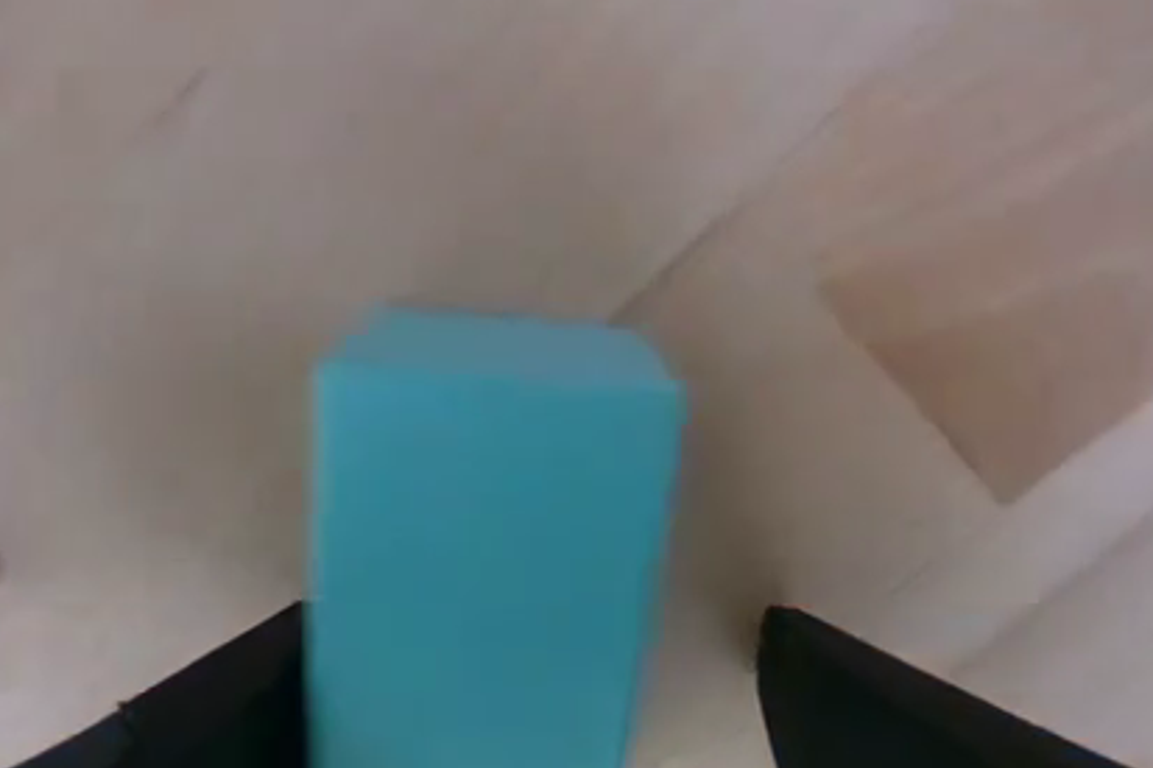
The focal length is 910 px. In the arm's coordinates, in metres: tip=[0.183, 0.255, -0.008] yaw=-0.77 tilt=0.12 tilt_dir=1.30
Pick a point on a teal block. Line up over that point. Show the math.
Teal block: pixel (487, 635)
Spot straight below the gripper: (550, 646)
Gap right in the image ≈ -0.007 m
Gap up in the image ≈ 0.013 m
Image right, in the arm's axes = (cos(yaw), sin(yaw)) = (cos(-0.77), sin(-0.77)) = (0.718, -0.696)
Image up, in the arm's axes = (-sin(yaw), cos(yaw)) = (0.696, 0.718)
Move = gap right * image right + gap up * image up = -0.007 * (0.718, -0.696) + 0.013 * (0.696, 0.718) = (0.004, 0.014) m
Goal = tip + move = (0.183, 0.255) + (0.004, 0.014) = (0.187, 0.269) m
Distance to move = sqrt(0.004^2 + 0.014^2) = 0.015 m
Lined up before the move (within 0.02 m)? 0.015 < 0.02, so yes
